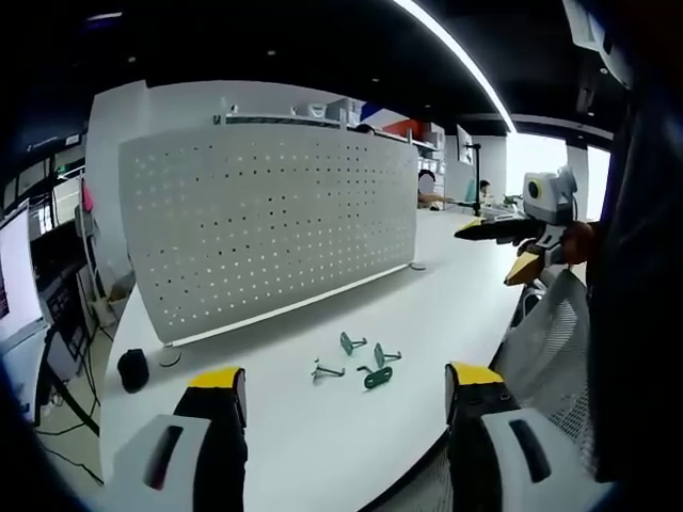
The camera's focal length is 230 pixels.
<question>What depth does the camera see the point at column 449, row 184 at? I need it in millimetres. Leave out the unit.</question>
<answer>4804</answer>
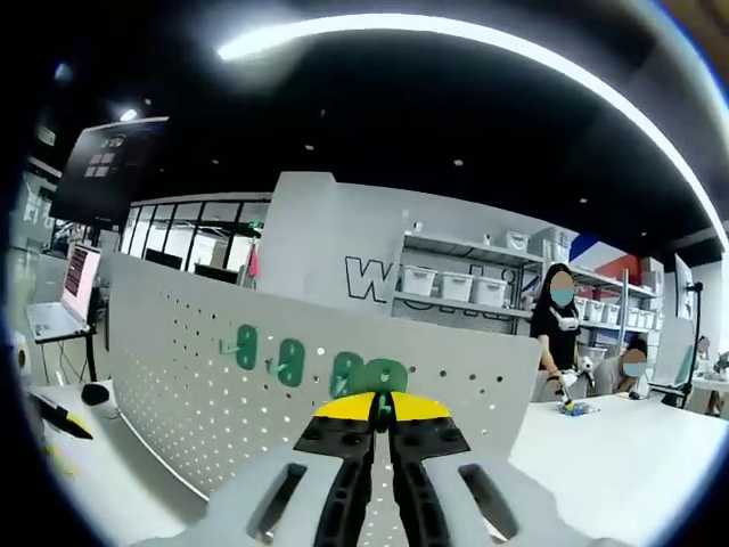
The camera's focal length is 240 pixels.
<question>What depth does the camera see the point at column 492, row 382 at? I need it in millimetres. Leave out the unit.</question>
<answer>175</answer>
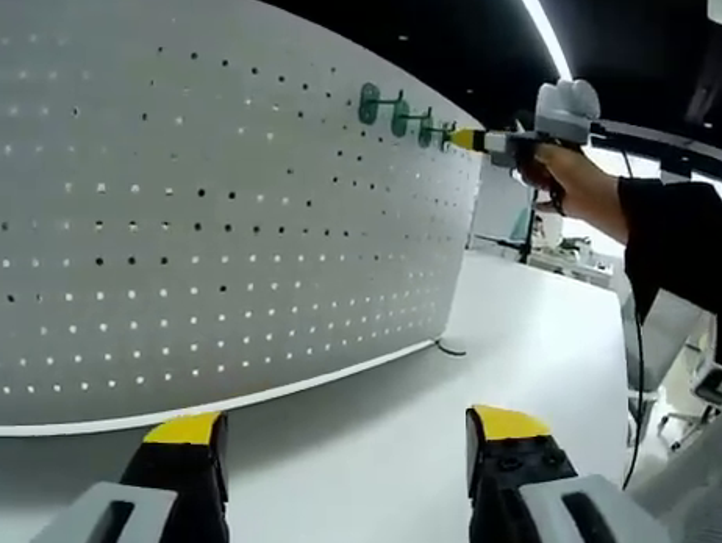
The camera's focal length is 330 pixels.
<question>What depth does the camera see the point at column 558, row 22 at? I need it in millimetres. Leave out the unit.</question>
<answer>1951</answer>
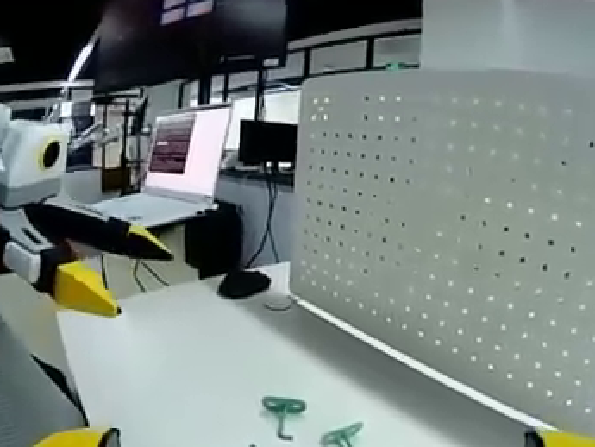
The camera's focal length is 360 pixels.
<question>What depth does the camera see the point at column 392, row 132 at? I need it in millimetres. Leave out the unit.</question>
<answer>435</answer>
